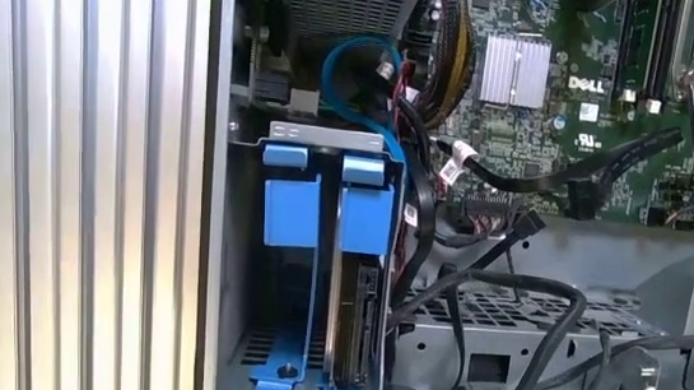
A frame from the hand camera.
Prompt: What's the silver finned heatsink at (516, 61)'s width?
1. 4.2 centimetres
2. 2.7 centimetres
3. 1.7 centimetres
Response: 1.

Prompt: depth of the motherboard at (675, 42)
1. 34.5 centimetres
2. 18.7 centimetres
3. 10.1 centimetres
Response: 1.

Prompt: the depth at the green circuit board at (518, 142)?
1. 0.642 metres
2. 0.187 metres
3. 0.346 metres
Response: 3.

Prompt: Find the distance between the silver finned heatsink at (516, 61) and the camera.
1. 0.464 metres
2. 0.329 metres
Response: 2.

